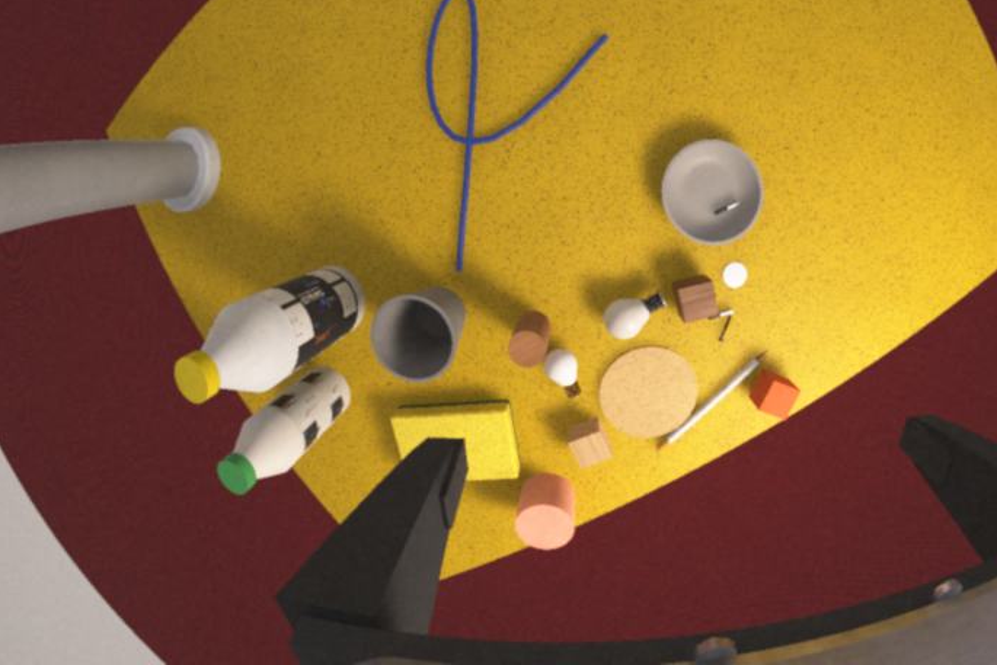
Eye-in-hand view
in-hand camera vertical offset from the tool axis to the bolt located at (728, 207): 3 centimetres up
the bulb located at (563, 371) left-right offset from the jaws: 3 centimetres left
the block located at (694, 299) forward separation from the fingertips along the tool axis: 29 centimetres
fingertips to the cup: 36 centimetres
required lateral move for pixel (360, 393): left
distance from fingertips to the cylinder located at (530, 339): 27 centimetres
